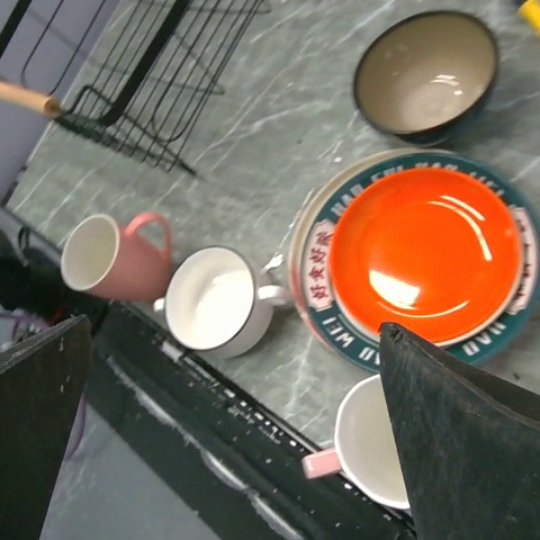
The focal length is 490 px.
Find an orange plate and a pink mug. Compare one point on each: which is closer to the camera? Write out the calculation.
Orange plate: pixel (425, 259), depth ≈ 41.2 cm
Pink mug: pixel (114, 267), depth ≈ 49.1 cm
Compare the depths: 41.2 < 49.1
Answer: orange plate
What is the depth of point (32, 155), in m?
0.819
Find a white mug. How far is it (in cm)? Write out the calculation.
Location: (219, 303)
Edges: (186, 346), (250, 264)
Apparent size = √((250 - 186)² + (346 - 264)²) = 104 px
Actual size ≈ 10.2 cm
Depth = focal length × actual size / apparent size = 490 × 10.2 / 104 = 48.1 cm
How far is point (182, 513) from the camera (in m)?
0.484
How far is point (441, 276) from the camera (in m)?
0.401
